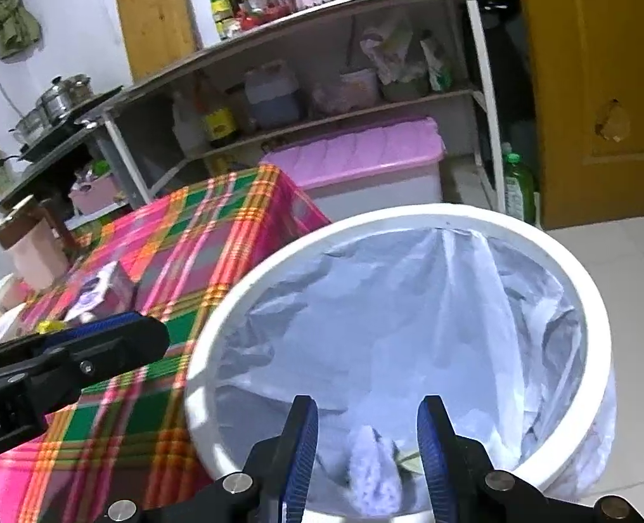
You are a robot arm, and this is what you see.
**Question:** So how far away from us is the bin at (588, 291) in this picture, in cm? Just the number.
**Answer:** 17.3

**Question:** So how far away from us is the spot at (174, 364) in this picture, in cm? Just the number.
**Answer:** 25.1

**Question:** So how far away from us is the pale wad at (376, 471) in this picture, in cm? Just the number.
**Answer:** 22.4

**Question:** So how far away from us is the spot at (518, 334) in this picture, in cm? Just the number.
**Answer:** 25.1

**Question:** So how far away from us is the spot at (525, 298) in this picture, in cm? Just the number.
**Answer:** 24.0

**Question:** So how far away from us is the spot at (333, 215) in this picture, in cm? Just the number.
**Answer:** 97.5

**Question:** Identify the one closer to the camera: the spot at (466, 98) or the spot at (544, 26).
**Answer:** spot at (544, 26)

